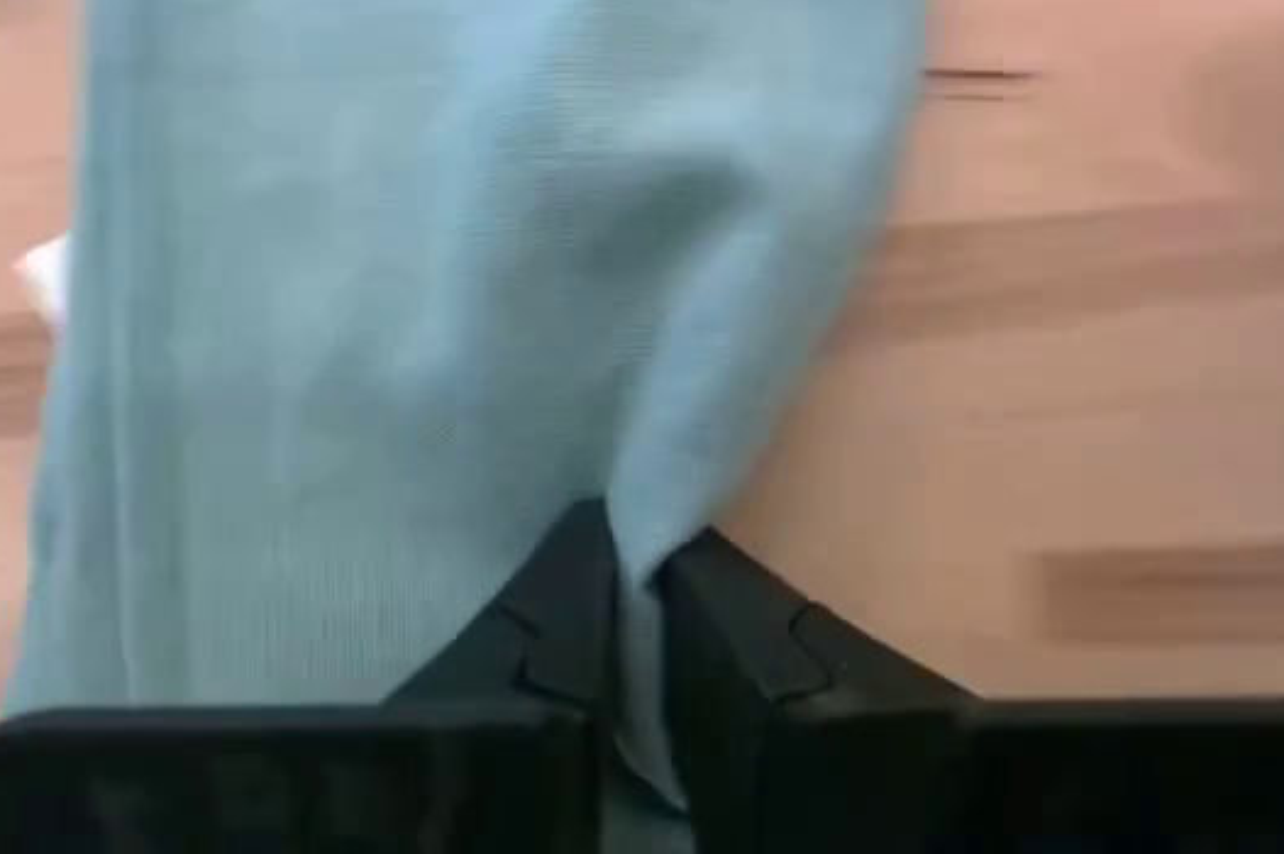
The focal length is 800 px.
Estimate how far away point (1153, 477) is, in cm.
9.8
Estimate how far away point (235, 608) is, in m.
0.108
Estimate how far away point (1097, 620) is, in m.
0.098
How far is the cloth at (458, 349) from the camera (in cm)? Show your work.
Actual size ≈ 9.9 cm
Edge pixels: (70, 306), (791, 386)
Size in pixels = √((791 - 70)² + (386 - 306)²) = 725 px
Distance from the camera = focal length × actual size / size in pixels = 800 × 9.9 / 725 = 10.9 cm
